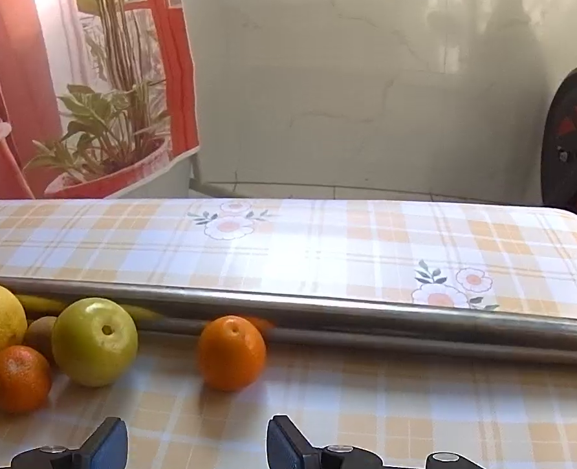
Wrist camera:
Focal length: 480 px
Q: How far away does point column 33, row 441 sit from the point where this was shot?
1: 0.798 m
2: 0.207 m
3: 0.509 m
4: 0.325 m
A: 2
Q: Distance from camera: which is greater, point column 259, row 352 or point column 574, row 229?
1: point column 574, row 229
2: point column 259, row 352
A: 1
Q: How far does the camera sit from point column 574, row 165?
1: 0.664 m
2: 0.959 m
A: 2
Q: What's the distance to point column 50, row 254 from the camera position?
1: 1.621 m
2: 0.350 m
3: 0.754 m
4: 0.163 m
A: 2
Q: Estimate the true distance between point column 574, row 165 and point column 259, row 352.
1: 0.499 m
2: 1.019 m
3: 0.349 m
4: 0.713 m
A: 2
